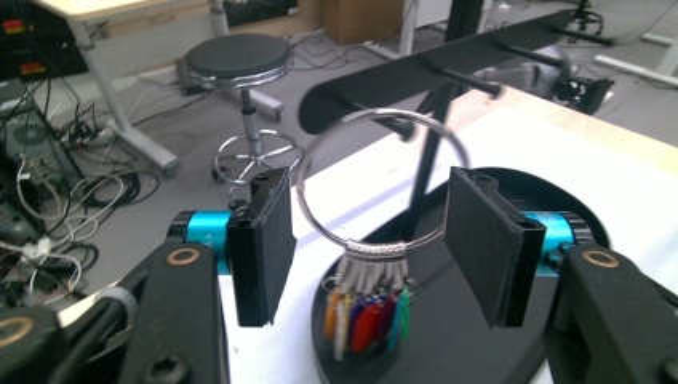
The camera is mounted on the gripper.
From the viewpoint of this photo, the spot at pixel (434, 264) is 31.7 cm away.
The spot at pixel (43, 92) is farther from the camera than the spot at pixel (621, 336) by 183.0 cm.
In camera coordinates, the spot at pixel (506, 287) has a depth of 7.7 cm.
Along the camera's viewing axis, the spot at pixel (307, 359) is 25.6 cm out.
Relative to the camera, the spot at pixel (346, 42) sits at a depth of 239.3 cm.
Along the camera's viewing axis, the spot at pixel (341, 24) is 230.6 cm out.
